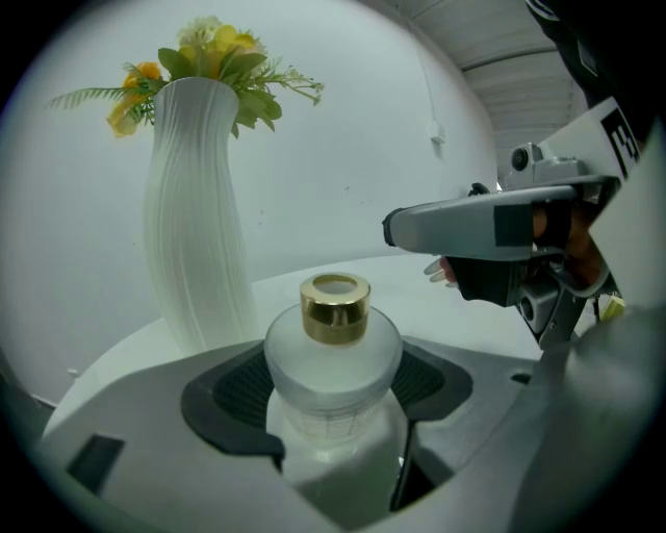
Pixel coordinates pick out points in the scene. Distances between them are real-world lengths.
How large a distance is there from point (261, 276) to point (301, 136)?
0.380 m

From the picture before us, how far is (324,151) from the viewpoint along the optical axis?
0.372 m

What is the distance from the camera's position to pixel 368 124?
40.1 cm

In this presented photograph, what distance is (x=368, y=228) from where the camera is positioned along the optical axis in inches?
19.76

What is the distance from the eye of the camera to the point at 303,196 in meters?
0.385

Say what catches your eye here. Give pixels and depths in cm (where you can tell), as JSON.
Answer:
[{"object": "vase", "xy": [199, 207]}, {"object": "small bottle", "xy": [334, 349], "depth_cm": 6.6}]

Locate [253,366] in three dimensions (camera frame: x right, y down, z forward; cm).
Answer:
(-3.8, 4.9, 6.1)

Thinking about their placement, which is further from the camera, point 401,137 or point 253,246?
point 401,137

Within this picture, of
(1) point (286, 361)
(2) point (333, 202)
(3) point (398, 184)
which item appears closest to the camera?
(1) point (286, 361)

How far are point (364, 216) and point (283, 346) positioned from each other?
47.2 centimetres

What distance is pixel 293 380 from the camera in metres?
0.060

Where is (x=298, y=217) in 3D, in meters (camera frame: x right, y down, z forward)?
(-0.092, -0.121, 0.394)

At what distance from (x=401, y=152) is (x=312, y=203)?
40.4cm

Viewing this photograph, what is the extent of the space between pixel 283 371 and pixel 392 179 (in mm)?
600

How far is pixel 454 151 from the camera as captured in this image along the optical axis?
646 mm

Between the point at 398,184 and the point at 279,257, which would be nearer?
the point at 279,257

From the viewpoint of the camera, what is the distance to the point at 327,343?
2.65 inches

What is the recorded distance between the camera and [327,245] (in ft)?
1.485
